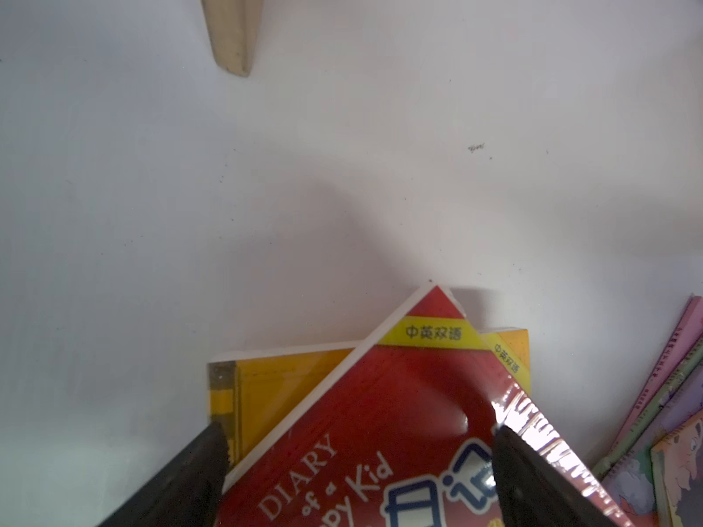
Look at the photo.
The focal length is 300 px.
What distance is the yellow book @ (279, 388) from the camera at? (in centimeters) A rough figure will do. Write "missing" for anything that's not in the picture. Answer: 11
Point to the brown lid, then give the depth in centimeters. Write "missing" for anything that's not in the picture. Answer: missing
